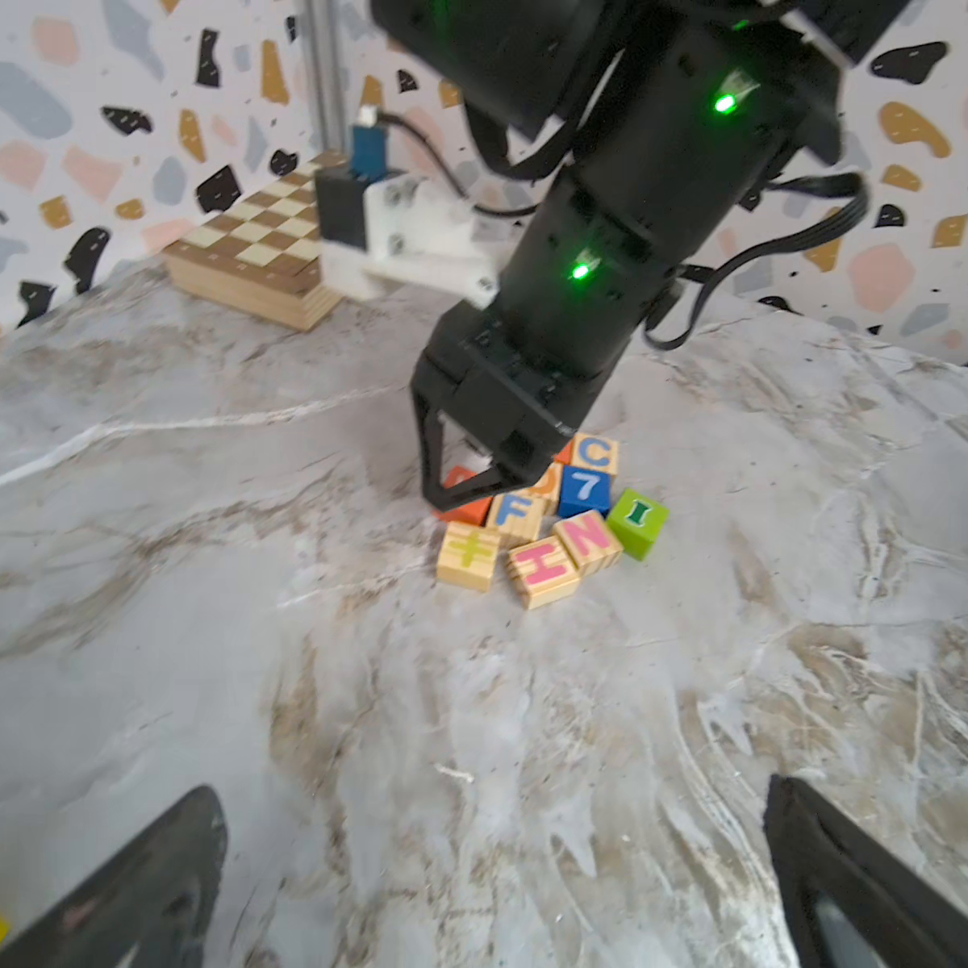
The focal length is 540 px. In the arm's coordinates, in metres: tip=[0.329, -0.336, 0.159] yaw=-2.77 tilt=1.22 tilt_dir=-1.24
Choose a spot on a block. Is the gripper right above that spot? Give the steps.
Block: pixel (544, 573)
Going straight down, the gripper lands at: (465, 935)
Offset right in the picture ≈ 0.037 m
Offset up in the picture ≈ 0.144 m
Picture right, in the arm's axes = (cos(yaw), sin(yaw)) = (cos(-2.77), sin(-2.77)) = (-0.932, -0.363)
Picture up, in the arm's axes = (-sin(yaw), cos(yaw)) = (0.363, -0.932)
Move = offset right × picture right + offset up × picture up = 0.037 × (-0.932, -0.363) + 0.144 × (0.363, -0.932) = (0.018, -0.148) m
Target = tip + move = (0.329, -0.336) + (0.018, -0.148) = (0.347, -0.484) m
Length of the move = √(0.018² + (-0.148)²) = 0.149 m
Lined up (within 0.02 m)? 0.149 ≥ 0.02, so no
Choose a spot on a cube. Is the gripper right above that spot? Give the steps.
Cube: pixel (469, 552)
Going straight down, the gripper lands at: (465, 935)
Offset right in the picture ≈ -0.004 m
Offset up in the picture ≈ 0.153 m
Picture right, in the arm's axes = (cos(yaw), sin(yaw)) = (cos(-2.77), sin(-2.77)) = (-0.932, -0.363)
Picture up, in the arm's axes = (-sin(yaw), cos(yaw)) = (0.363, -0.932)
Move = offset right × picture right + offset up × picture up = -0.004 × (-0.932, -0.363) + 0.153 × (0.363, -0.932) = (0.059, -0.141) m
Target = tip + move = (0.329, -0.336) + (0.059, -0.141) = (0.388, -0.477) m
Length of the move = √(0.059² + (-0.141)²) = 0.153 m
Lined up (within 0.02 m)? 0.153 ≥ 0.02, so no
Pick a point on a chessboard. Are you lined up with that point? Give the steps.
Chessboard: pixel (248, 260)
Going straight down, the gripper lands at: (465, 935)
Offset right in the picture ≈ -0.182 m
Offset up in the picture ≈ 0.384 m
Picture right, in the arm's axes = (cos(yaw), sin(yaw)) = (cos(-2.77), sin(-2.77)) = (-0.932, -0.363)
Picture up, in the arm's axes = (-sin(yaw), cos(yaw)) = (0.363, -0.932)
Move = offset right × picture right + offset up × picture up = -0.182 × (-0.932, -0.363) + 0.384 × (0.363, -0.932) = (0.309, -0.292) m
Target = tip + move = (0.329, -0.336) + (0.309, -0.292) = (0.638, -0.628) m
Length of the move = √(0.309² + (-0.292)²) = 0.425 m
Lined up (within 0.02 m)? 0.425 ≥ 0.02, so no
